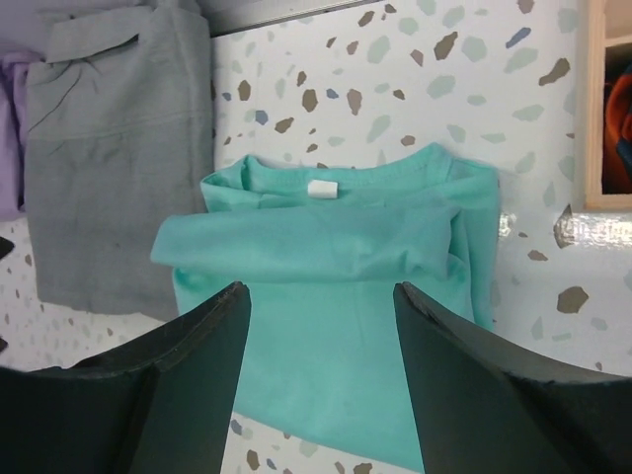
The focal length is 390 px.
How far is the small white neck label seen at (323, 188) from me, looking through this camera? ~30.9 cm
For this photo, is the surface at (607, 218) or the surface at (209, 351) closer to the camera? the surface at (209, 351)
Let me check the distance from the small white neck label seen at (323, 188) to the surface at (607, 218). ~19.0 cm
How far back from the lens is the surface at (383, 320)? ~27.5 cm
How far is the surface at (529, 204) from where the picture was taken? ~24.9 cm
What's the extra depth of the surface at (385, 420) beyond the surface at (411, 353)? ~15.8 cm
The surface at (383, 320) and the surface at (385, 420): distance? ~7.5 cm
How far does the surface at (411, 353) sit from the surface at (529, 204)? ~17.3 cm
